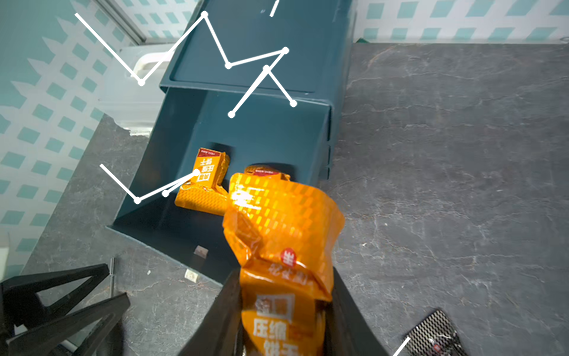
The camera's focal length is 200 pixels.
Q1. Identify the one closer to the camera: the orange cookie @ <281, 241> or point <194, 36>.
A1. orange cookie @ <281, 241>

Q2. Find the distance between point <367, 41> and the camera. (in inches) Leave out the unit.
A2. 18.5

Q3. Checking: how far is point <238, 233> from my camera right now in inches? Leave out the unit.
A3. 2.9

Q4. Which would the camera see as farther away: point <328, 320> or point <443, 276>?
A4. point <443, 276>

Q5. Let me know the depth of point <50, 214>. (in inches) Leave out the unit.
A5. 21.2

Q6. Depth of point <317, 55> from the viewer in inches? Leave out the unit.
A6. 7.5

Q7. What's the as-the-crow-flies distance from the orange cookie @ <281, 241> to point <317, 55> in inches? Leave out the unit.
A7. 7.0

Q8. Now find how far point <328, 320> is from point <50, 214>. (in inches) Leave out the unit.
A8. 31.4

